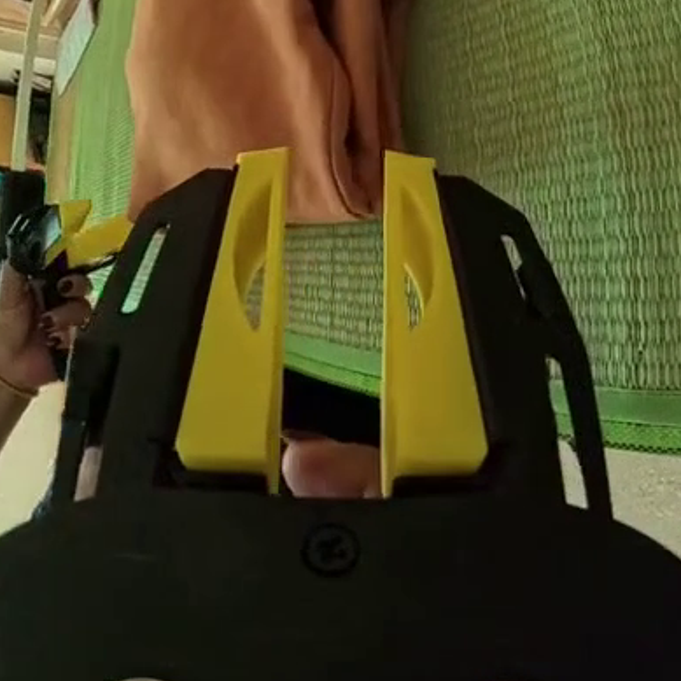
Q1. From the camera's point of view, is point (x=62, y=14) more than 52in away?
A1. No.

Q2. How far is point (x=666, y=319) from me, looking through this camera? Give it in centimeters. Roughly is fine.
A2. 15cm.

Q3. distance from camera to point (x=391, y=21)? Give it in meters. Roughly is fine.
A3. 0.21m.

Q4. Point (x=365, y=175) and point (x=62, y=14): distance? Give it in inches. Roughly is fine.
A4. 43in.

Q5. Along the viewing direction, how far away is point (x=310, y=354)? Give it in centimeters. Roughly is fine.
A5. 30cm.

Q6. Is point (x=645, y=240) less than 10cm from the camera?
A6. No.

